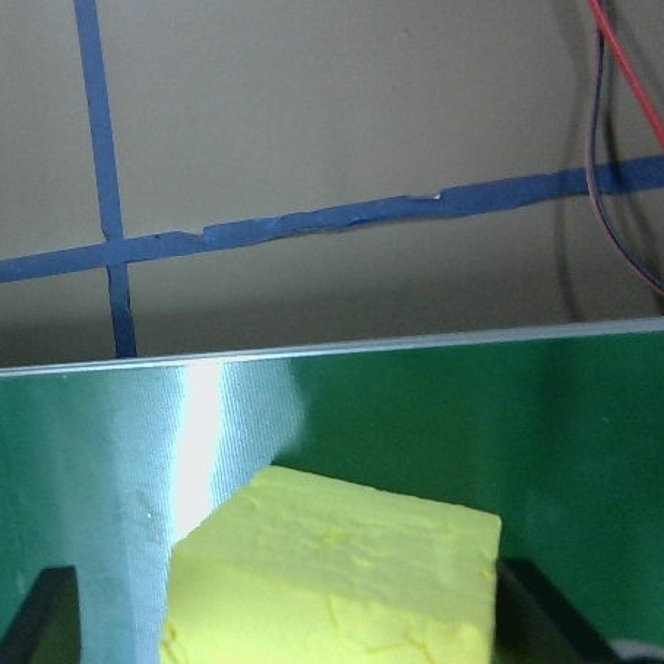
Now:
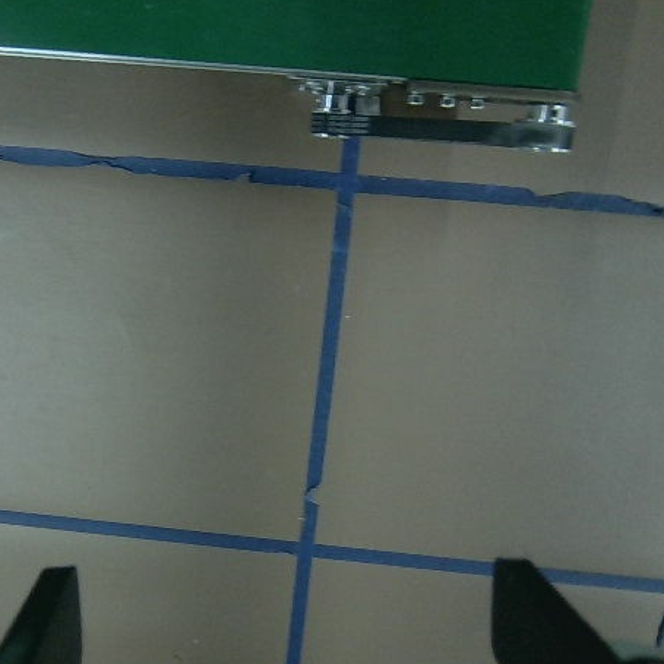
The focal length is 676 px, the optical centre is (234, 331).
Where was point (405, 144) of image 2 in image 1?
out of view
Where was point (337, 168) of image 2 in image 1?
out of view
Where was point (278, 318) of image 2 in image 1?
out of view
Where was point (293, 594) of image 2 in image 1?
out of view
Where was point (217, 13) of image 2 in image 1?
out of view
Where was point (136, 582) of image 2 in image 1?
out of view
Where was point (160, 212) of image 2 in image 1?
out of view
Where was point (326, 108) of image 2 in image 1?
out of view
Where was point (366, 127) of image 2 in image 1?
out of view
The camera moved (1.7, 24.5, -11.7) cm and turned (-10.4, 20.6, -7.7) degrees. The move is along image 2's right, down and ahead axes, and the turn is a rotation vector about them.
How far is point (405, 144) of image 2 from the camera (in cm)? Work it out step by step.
In image 1: out of view, so can't triangulate
Depth by eye ≈ 38.8 cm
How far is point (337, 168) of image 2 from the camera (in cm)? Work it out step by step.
In image 1: out of view, so can't triangulate
Depth by eye ≈ 39.4 cm
